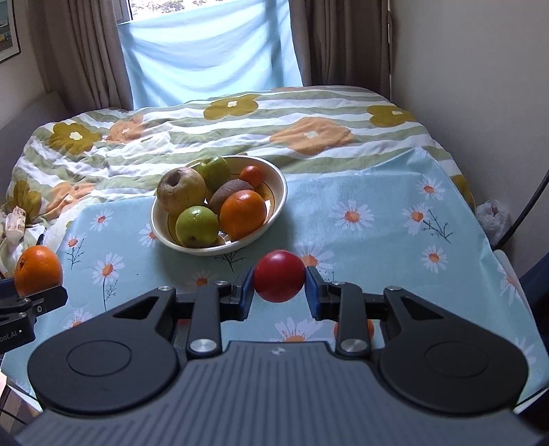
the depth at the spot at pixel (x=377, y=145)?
77.0 centimetres
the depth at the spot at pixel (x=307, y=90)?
116.4 centimetres
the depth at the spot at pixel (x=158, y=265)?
31.4 centimetres
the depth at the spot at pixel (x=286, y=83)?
152.5 centimetres
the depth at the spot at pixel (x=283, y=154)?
76.9 centimetres
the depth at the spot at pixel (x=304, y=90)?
115.4 centimetres
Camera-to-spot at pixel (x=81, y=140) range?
99.1 centimetres
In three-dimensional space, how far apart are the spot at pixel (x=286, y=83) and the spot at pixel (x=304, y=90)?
44.8 centimetres
